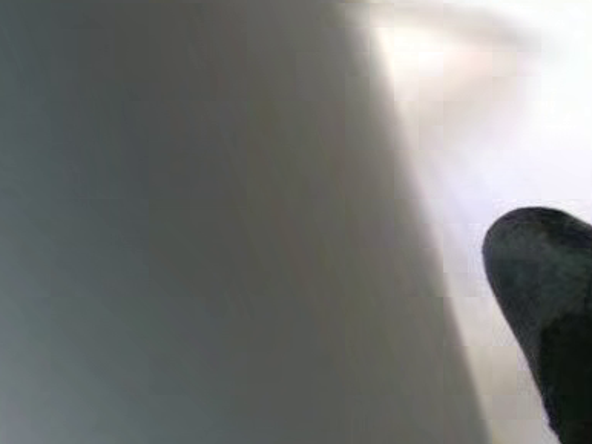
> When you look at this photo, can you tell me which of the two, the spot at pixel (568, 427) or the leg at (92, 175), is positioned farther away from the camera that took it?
spot at pixel (568, 427)
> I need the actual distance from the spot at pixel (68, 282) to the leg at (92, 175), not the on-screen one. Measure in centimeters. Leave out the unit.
0.8
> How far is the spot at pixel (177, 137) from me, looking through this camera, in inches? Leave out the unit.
1.7
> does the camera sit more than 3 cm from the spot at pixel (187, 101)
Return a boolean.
true
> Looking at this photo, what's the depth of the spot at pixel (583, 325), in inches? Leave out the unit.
3.0
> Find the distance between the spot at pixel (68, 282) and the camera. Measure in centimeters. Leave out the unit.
4.4
